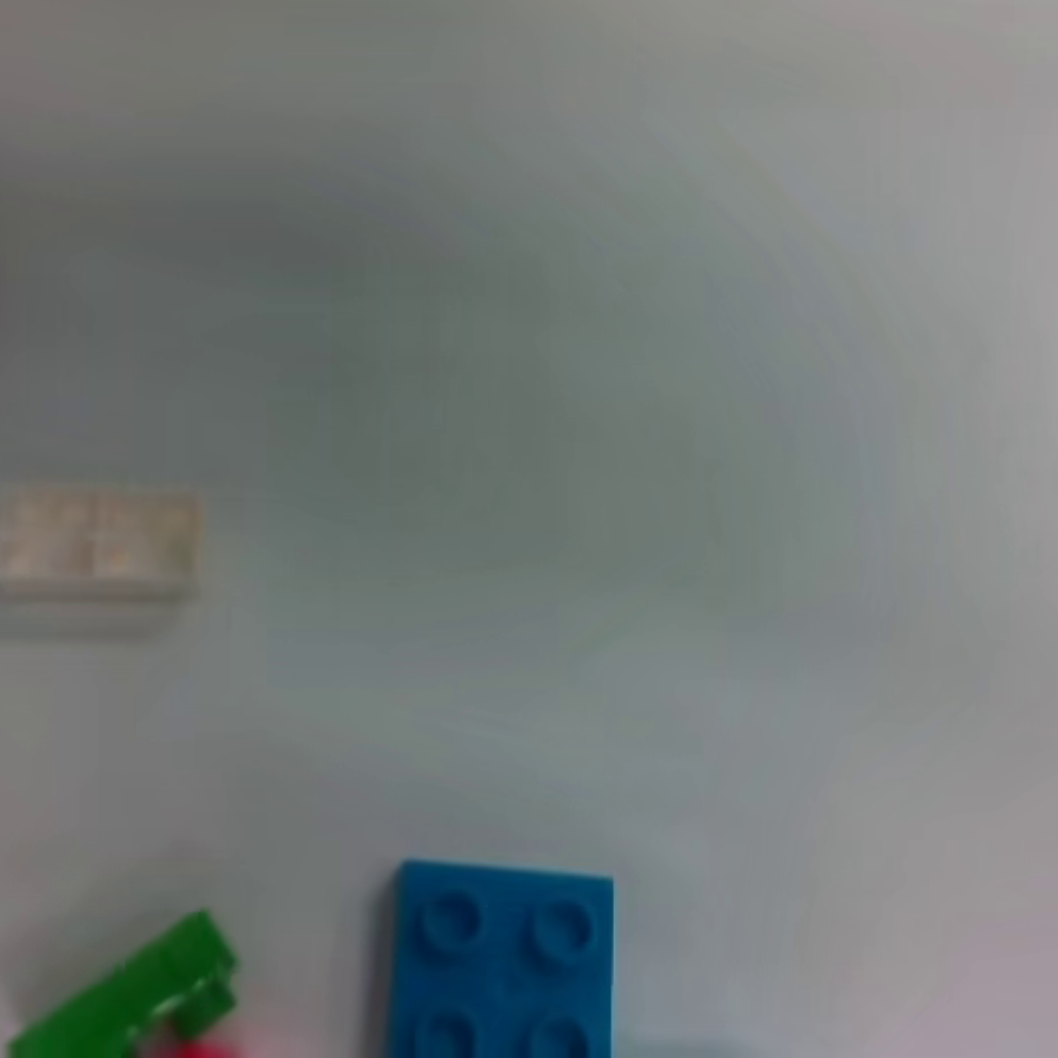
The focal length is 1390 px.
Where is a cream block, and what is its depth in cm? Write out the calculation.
Pixel: (96, 543)
Edge pixels: (93, 486), (93, 605)
Span in pixels = 605 - 486 = 119 px
Physical span ≈ 1.9 cm
Distance = focal length · physical span / span in pixels = 1390 · 1.9 / 119 = 22.2 cm
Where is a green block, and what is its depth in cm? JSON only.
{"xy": [126, 1011], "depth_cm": 18.9}
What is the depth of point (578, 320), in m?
0.241
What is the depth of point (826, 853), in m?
0.214
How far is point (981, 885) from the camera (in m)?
0.213
